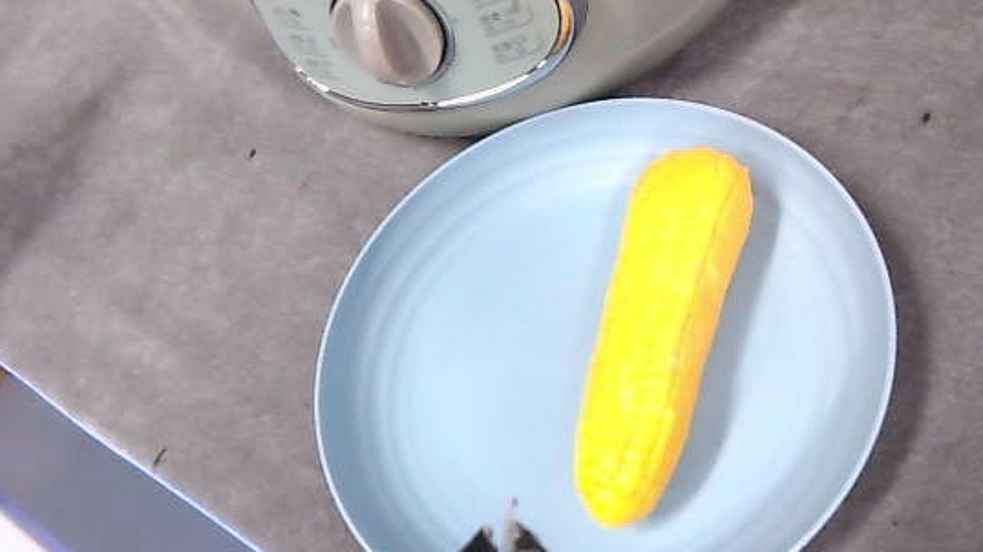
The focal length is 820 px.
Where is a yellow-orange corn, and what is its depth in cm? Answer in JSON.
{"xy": [667, 335], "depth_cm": 25.5}
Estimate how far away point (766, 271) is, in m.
0.29
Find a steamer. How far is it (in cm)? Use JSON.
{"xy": [455, 15], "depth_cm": 27.5}
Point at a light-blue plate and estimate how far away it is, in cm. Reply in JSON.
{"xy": [437, 357], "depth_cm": 32.2}
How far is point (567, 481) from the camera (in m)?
0.28
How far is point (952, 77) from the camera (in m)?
0.30
